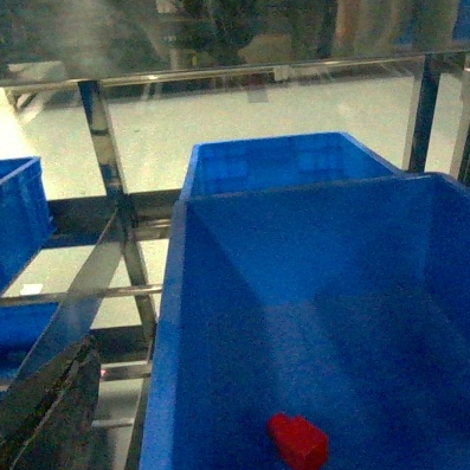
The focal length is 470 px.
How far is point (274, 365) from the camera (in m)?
0.558
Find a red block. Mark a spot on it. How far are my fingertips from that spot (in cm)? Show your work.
Where the fingertips would meet: pixel (291, 354), depth ≈ 10.1 cm
Red block: pixel (298, 440), depth ≈ 41.5 cm
Forward = object depth - fingertip depth = 41.5 - 10.1 = 31.4 cm
Right of the fingertips ≈ 3.4 cm
Down from the fingertips ≈ 14.8 cm
Straight-line distance = √(forward² + right² + down²) = √(31.4² + 3.4² + 14.8²) = 34.9 cm
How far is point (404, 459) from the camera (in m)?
0.430
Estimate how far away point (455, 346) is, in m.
0.563
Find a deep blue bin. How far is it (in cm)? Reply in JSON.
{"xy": [435, 261], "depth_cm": 63.4}
